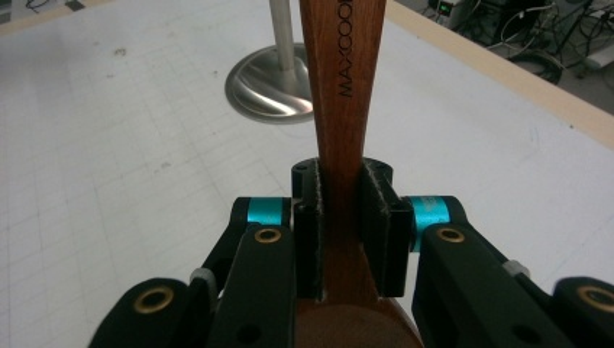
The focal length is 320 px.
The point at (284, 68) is 18 millimetres above the table.
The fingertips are 129 millimetres off the table.
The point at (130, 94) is 0 millimetres above the table.
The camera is 222 millimetres above the table.
